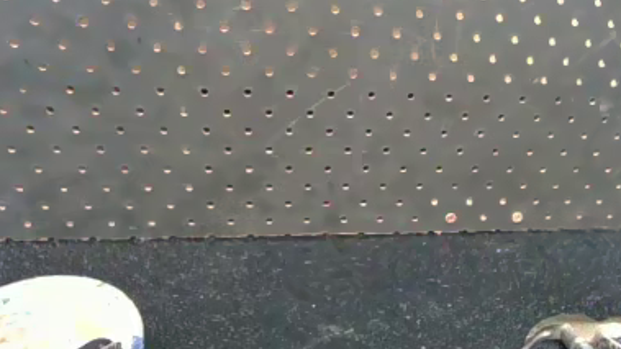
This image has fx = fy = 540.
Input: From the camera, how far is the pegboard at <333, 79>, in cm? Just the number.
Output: 33.0
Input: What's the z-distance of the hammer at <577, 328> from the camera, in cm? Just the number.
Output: 29.1
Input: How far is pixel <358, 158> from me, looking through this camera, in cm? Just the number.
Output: 35.3
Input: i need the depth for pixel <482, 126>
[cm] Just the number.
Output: 34.8
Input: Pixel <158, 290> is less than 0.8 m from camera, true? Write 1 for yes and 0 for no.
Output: 1
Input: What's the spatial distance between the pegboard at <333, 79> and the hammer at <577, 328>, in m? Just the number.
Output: 0.204
